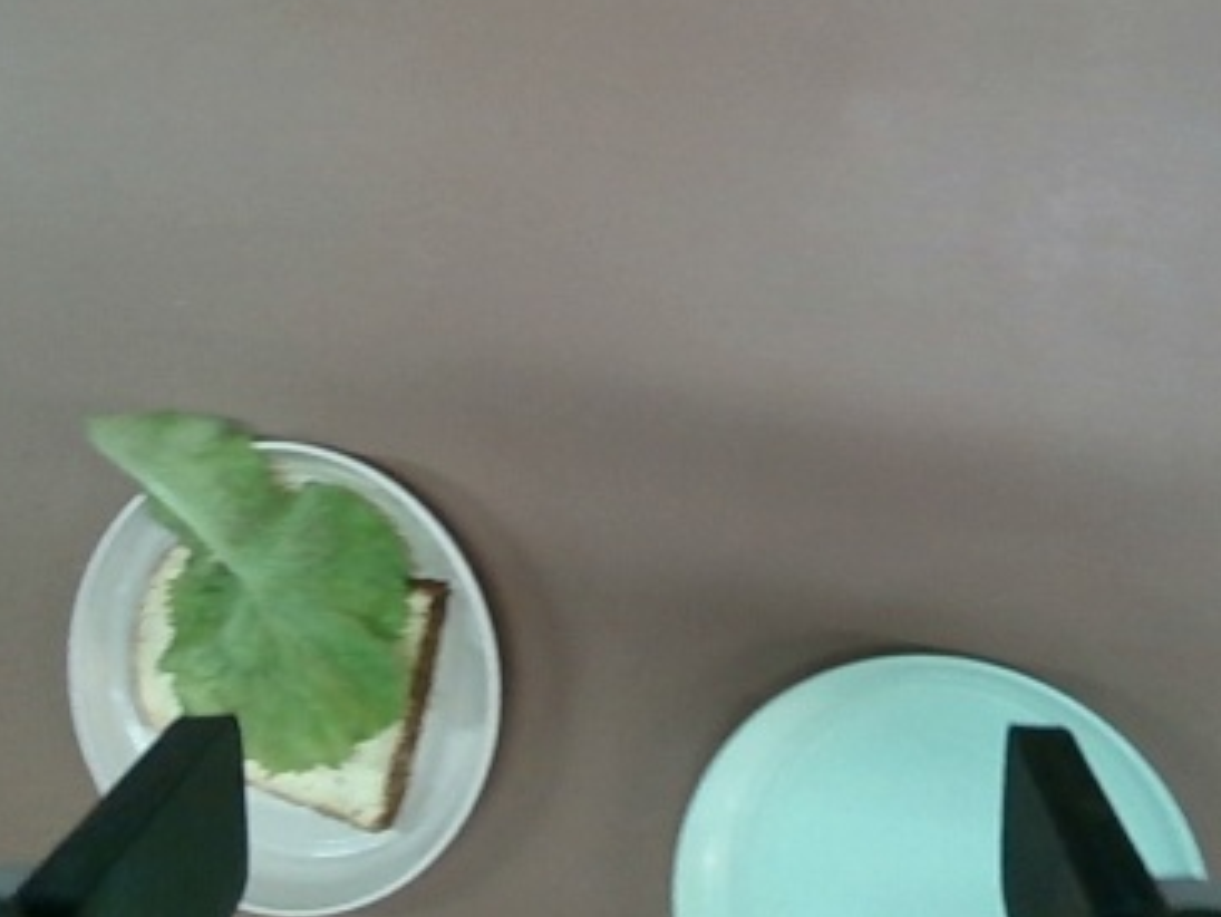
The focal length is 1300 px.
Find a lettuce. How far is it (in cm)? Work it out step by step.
Position in the image: (292, 584)
Endpoints: (227, 424), (331, 760)
Size in pixels = √((331 − 227)² + (760 − 424)²) = 352 px
Physical size ≈ 14.9 cm
Depth = focal length × physical size ÷ size in pixels = 1300 × 14.9 ÷ 352 = 55.0 cm
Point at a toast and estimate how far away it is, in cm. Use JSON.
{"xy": [359, 791], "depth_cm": 54.5}
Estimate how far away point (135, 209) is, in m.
0.593
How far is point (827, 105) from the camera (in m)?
0.523
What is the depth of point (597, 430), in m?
0.541
